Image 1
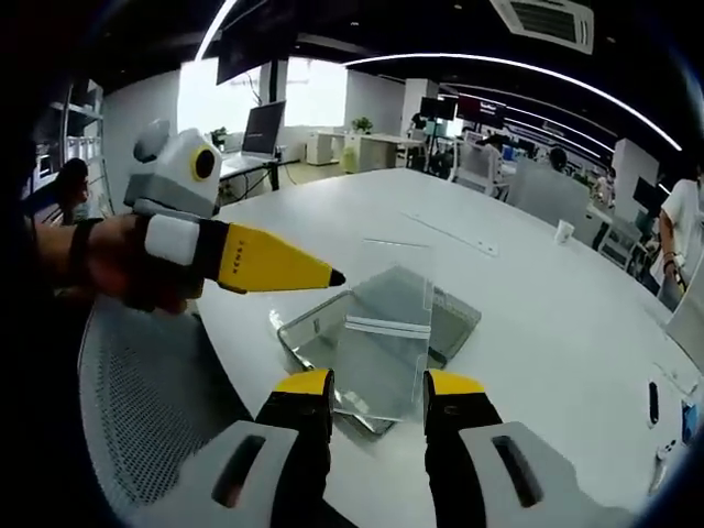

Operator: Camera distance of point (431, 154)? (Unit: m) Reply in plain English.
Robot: It's about 3.87 metres away.
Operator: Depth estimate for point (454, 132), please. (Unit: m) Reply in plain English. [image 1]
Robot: Point (454, 132) sits about 4.39 metres away.
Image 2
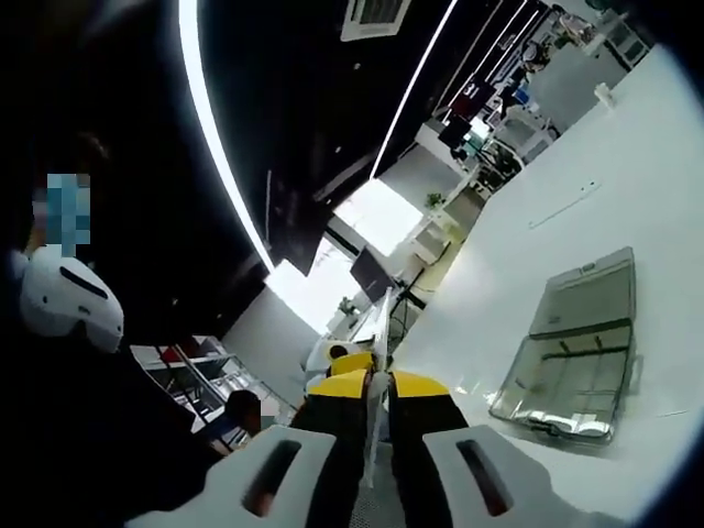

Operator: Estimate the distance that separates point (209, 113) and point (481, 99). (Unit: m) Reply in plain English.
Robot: Close to 2.81 metres.
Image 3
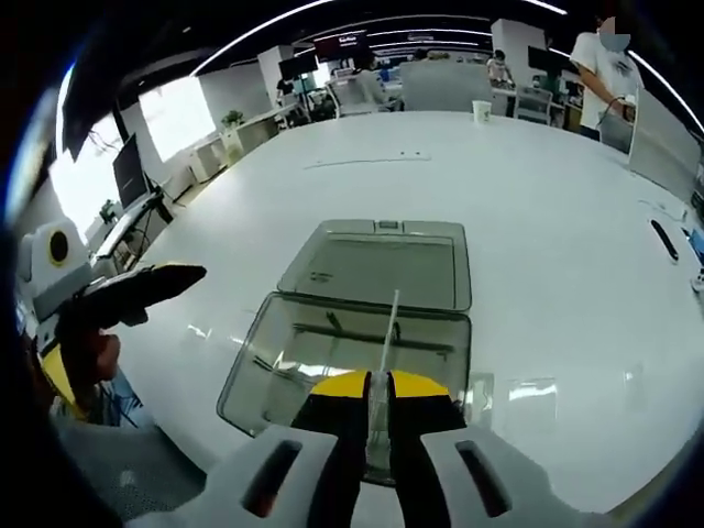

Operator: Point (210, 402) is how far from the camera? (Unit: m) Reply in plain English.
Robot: Approximately 0.16 metres.
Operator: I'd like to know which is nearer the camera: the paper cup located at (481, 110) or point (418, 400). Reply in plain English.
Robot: Should be point (418, 400).
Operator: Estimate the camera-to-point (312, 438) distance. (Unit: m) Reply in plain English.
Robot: Estimated at 0.05 metres.
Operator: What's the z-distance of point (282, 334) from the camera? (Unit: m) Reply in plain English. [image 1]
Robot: Close to 0.25 metres.
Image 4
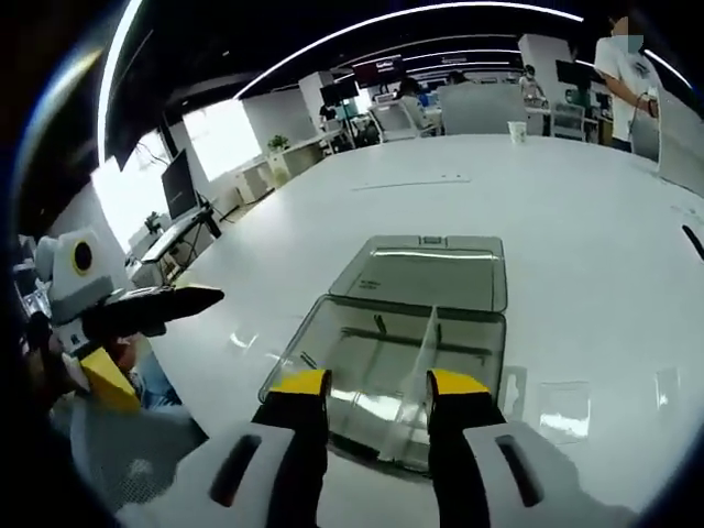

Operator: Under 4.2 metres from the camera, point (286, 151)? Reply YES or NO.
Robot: YES
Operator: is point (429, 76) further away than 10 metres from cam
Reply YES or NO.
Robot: NO
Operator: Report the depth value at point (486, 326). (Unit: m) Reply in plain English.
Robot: I'd say 0.16 metres.
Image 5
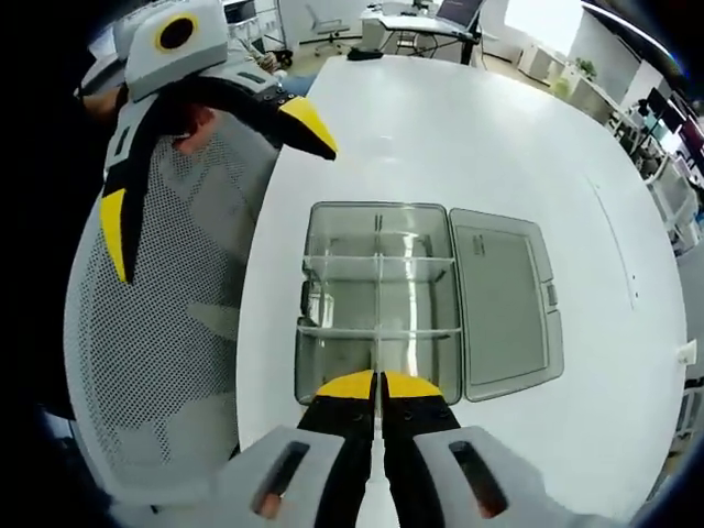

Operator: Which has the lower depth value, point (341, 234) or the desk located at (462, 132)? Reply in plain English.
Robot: That would be point (341, 234).
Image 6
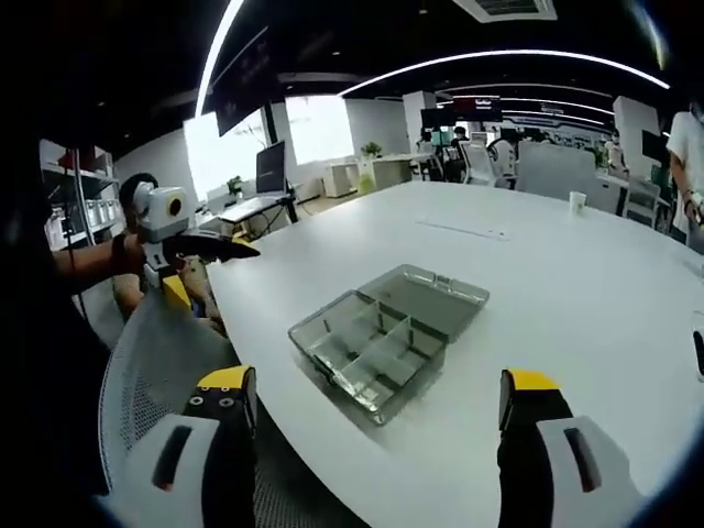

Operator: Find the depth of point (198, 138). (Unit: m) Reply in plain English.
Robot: Looks like 2.99 metres.
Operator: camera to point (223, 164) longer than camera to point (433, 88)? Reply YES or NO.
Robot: NO
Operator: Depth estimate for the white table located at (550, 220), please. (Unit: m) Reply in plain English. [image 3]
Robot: About 0.26 metres.
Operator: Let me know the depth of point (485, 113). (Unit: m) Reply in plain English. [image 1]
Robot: About 2.12 metres.
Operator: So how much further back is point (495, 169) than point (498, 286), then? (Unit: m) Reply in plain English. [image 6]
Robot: 1.54 metres behind.
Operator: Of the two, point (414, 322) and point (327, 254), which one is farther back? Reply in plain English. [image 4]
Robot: Farther: point (327, 254)
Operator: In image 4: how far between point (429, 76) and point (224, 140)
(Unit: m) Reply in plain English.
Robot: I get 5.15 metres.
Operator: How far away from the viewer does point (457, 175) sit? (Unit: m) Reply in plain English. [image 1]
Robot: 2.15 metres or so.
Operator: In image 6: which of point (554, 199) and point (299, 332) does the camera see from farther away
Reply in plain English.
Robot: The farther one is point (554, 199).
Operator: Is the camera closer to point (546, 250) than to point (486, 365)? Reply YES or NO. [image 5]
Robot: NO
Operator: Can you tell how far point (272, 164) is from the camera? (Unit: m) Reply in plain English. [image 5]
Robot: About 0.29 metres.
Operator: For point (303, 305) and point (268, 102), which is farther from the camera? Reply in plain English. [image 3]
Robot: My answer is point (268, 102).
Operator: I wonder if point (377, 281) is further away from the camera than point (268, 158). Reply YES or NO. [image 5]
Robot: NO
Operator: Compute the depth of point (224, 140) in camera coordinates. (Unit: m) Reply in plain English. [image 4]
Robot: Around 3.61 metres.
